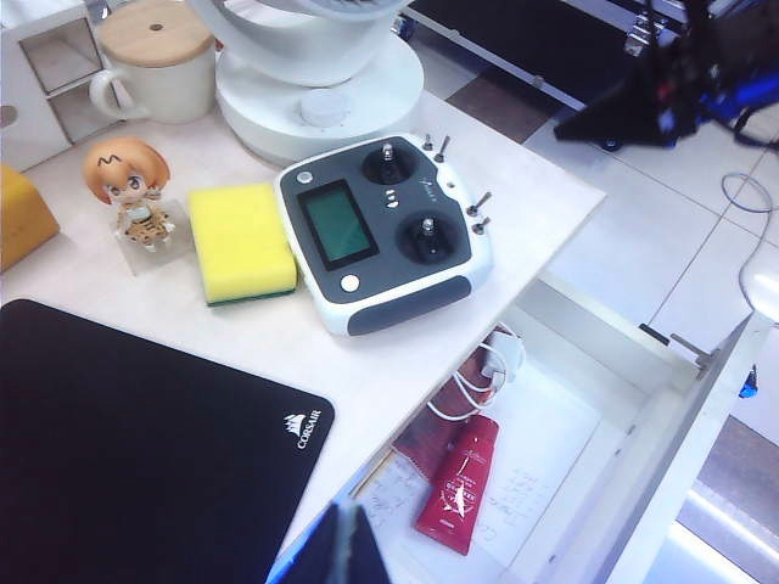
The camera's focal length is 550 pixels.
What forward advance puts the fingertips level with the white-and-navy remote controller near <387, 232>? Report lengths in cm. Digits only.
33.9

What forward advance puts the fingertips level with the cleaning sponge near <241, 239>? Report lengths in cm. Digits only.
34.3

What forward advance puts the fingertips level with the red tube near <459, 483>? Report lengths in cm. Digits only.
30.3

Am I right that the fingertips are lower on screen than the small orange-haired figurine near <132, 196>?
yes

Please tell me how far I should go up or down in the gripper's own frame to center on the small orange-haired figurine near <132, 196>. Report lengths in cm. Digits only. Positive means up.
-5.8

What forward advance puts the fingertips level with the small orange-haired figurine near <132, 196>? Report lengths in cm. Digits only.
33.2

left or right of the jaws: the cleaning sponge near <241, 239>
left

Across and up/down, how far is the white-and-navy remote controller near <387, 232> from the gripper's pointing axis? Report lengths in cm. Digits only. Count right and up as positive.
-0.4, -8.9

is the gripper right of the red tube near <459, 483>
no

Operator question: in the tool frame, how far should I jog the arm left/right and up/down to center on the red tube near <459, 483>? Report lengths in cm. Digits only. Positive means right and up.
6.2, -32.7

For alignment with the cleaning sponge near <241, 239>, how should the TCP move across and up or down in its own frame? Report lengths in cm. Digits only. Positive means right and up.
-12.1, -9.7

